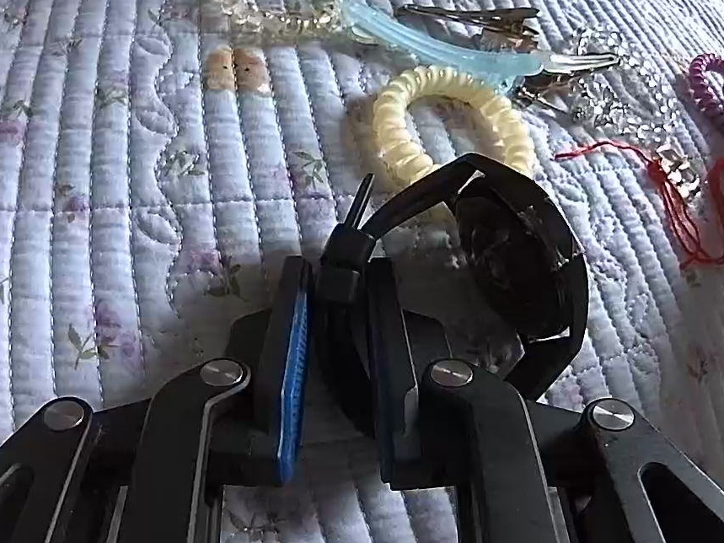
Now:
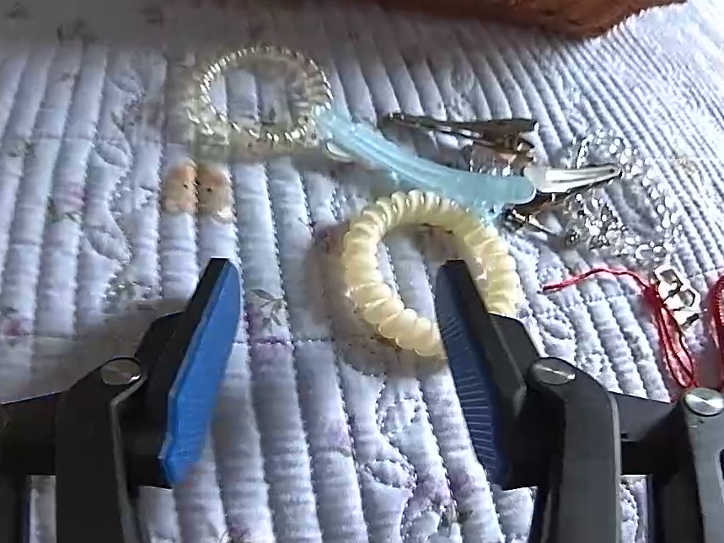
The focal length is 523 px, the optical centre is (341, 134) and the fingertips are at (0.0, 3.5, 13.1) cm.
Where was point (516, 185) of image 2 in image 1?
[525, 60]
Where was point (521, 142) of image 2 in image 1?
[526, 28]
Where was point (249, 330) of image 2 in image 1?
[294, 188]
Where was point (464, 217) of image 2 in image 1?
[480, 89]
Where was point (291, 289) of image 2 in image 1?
[329, 151]
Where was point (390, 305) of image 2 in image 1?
[420, 161]
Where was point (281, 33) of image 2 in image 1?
out of view
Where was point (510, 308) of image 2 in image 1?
[528, 168]
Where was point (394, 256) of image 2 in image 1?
[419, 124]
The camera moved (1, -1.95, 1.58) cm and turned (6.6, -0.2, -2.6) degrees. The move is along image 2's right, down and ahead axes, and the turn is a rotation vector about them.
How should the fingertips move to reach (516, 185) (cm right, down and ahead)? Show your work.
Same point in image 1: (525, 60)
Lens distortion: too large to triangulate
Depth ≈ 16.6 cm
Right of the camera ≈ 5.8 cm
Down from the camera ≈ 1.7 cm
From the fingertips = (right, down, depth) - fingertips = (5.8, 1.7, 16.6) - (0.0, 3.5, 13.1) = (5.8, -1.8, 3.5) cm
Between the fingers? no
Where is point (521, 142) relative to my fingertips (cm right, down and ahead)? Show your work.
Same point in image 1: (526, 28)
Lens distortion: too large to triangulate
Depth ≈ 19.3 cm
Right of the camera ≈ 6.9 cm
Down from the camera ≈ 0.3 cm
From the fingertips = (right, down, depth) - fingertips = (6.9, 0.3, 19.3) - (0.0, 3.5, 13.1) = (6.9, -3.2, 6.2) cm
Between the fingers? no
